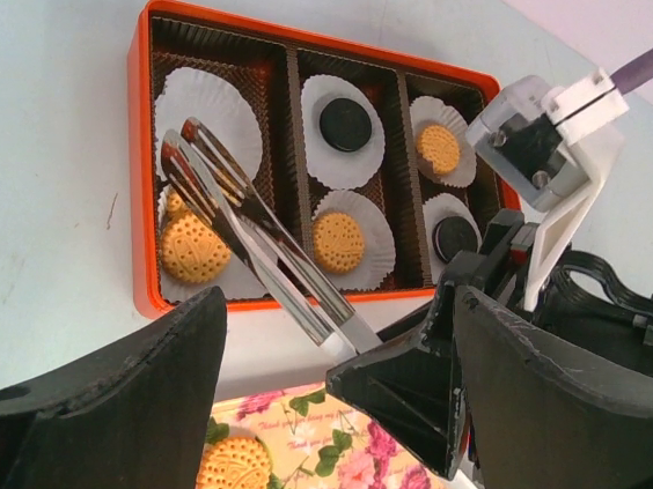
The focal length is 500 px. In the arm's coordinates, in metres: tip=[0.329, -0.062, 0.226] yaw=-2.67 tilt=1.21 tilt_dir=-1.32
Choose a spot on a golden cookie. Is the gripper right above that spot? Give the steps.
Golden cookie: at (339, 244)
Spot straight below the gripper: (173, 340)
Gap right in the image ≈ 0.119 m
Gap up in the image ≈ 0.079 m
Image right, in the arm's axes = (cos(yaw), sin(yaw)) = (cos(-2.67), sin(-2.67)) = (-0.891, -0.454)
Image up, in the arm's axes = (-sin(yaw), cos(yaw)) = (0.454, -0.891)
Move = gap right × image right + gap up × image up = 0.119 × (-0.891, -0.454) + 0.079 × (0.454, -0.891) = (-0.070, -0.124) m
New position = tip + move = (0.329, -0.062) + (-0.070, -0.124) = (0.259, -0.186) m
Length of the move = √((-0.070)² + (-0.124)²) = 0.142 m
Lined up (within 0.02 m)? 0.142 ≥ 0.02, so no
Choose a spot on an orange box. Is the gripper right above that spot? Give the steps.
Orange box: at (257, 30)
Spot straight below the gripper: (173, 340)
Gap right in the image ≈ 0.029 m
Gap up in the image ≈ 0.220 m
Image right, in the arm's axes = (cos(yaw), sin(yaw)) = (cos(-2.67), sin(-2.67)) = (-0.891, -0.454)
Image up, in the arm's axes = (-sin(yaw), cos(yaw)) = (0.454, -0.891)
Move = gap right × image right + gap up × image up = 0.029 × (-0.891, -0.454) + 0.220 × (0.454, -0.891) = (0.074, -0.209) m
New position = tip + move = (0.329, -0.062) + (0.074, -0.209) = (0.403, -0.271) m
Length of the move = √(0.074² + (-0.209)²) = 0.222 m
Lined up (within 0.02 m)? 0.222 ≥ 0.02, so no
